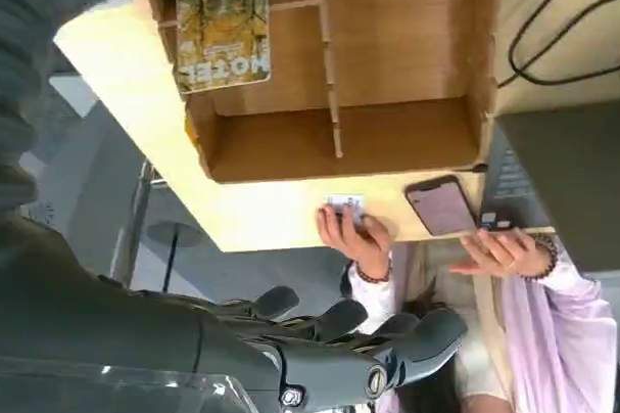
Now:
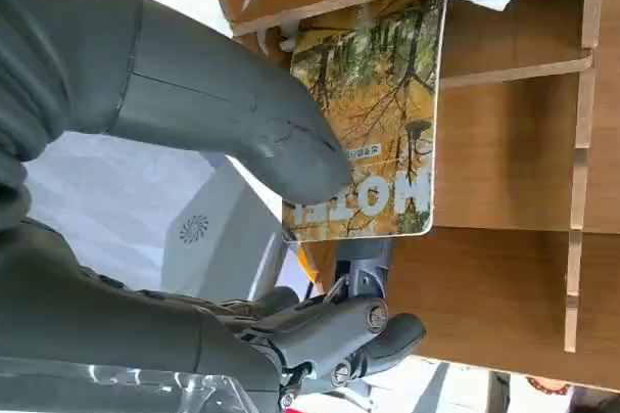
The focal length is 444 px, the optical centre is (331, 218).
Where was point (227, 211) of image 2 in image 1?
[73, 195]
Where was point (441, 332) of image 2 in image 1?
[284, 167]
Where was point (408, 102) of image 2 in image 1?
[254, 26]
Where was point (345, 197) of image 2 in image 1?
[223, 67]
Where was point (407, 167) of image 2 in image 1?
[256, 53]
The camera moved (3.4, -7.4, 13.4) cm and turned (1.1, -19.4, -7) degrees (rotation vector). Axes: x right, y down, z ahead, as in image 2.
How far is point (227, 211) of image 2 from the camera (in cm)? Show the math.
Same point in image 1: (73, 195)
Lens distortion: small
With the camera's turn undone = (73, 195) rotated by (-1.1, 19.4, 7) degrees = (250, 187)
Disparity in y = 187 - 211 = -24 px
Pixels from centre = 187 - 218 = -31 px
Depth = (focal length · move down - pixels from centre · move ahead) / disparity = (444 · (-7.4) - (-31) · 13.4) / (-24) = (-3285.6 - (-415.4)) / (-24) = -2870.2 / (-24) = 119.6 cm
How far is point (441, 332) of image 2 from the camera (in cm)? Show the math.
Same point in image 1: (284, 167)
Lens distortion: small
With the camera's turn undone = (284, 167) rotated by (-1.1, 19.4, 7) degrees = (442, 178)
Disparity in y = 178 - 332 = -154 px
Pixels from centre = 178 - 218 = -40 px
Depth = (focal length · move down - pixels from centre · move ahead) / disparity = (444 · (-7.4) - (-40) · 13.4) / (-154) = (-3285.6 - (-536)) / (-154) = -2749.6 / (-154) = 17.9 cm
